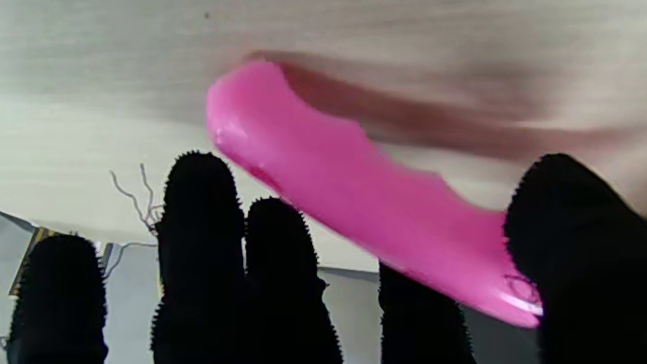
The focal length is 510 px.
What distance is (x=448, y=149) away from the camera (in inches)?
5.56

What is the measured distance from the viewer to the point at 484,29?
92 millimetres

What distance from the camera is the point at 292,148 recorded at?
3.99 inches

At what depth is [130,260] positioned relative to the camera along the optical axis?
414 mm

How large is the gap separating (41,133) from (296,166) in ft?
0.424

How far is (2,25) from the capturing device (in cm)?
12.1

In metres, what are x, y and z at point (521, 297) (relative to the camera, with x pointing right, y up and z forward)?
(0.042, -0.024, 0.105)

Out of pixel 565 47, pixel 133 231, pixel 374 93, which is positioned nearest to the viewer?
pixel 565 47

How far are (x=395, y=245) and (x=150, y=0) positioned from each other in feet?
0.225

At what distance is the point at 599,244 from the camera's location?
68 millimetres

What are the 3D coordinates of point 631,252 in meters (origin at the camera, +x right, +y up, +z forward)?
(0.040, -0.009, 0.065)

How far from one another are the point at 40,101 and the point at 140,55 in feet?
0.185

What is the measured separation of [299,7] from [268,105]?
20mm

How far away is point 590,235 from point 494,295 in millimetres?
40

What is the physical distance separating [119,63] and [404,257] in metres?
0.084

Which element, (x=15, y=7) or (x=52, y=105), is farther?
(x=52, y=105)

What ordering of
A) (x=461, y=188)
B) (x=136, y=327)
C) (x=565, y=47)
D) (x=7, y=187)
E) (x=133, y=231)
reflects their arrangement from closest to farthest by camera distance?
(x=565, y=47), (x=461, y=188), (x=7, y=187), (x=133, y=231), (x=136, y=327)

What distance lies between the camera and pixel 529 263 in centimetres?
7.9

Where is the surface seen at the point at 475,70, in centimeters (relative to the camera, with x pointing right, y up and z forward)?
(3.2, 2.3, 10.5)

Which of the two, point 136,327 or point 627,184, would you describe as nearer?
point 627,184

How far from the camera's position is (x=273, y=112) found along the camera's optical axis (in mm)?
103

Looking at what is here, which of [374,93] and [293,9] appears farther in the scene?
[374,93]

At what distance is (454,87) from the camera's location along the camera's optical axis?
0.112 m
